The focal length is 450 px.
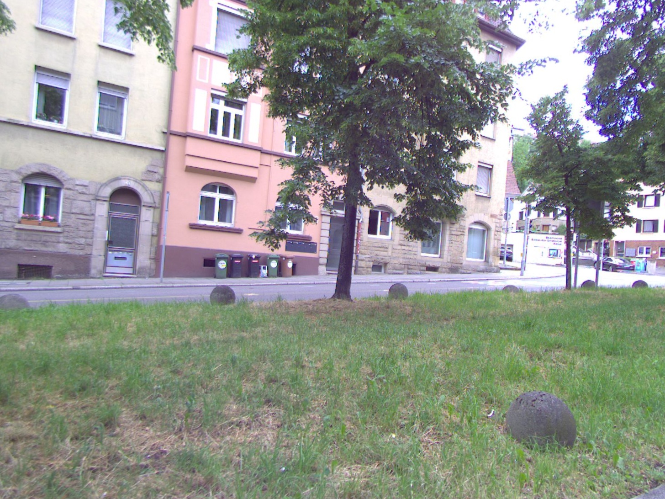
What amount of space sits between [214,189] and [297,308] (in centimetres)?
1204

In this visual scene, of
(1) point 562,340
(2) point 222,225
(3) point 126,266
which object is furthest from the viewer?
(2) point 222,225

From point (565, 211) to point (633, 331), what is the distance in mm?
7397

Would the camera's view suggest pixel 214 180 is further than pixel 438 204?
Yes

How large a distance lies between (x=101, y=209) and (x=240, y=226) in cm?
506

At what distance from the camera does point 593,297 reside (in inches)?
422

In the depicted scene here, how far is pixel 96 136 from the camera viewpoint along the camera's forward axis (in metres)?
15.8

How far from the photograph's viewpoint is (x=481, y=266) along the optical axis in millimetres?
25684

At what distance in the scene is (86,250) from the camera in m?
15.7

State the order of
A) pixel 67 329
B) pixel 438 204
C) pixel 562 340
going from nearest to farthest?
pixel 67 329, pixel 562 340, pixel 438 204

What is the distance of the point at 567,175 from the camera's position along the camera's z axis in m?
12.5

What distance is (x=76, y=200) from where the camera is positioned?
1551 centimetres

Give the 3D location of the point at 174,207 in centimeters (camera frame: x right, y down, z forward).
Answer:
(-605, -153, 1716)

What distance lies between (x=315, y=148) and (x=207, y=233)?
37.4ft

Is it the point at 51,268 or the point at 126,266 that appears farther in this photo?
the point at 126,266

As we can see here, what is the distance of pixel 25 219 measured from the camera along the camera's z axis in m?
14.8

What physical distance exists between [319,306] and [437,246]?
17734 millimetres

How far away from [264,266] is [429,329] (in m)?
13.0

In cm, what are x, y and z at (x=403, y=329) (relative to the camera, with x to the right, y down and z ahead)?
(97, 104, 609)

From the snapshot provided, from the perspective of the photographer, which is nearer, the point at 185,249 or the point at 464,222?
the point at 185,249

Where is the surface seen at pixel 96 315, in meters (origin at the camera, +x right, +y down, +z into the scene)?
(-3.27, 0.87, 6.20)

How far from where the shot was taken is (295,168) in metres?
7.41

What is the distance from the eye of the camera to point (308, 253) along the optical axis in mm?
19998
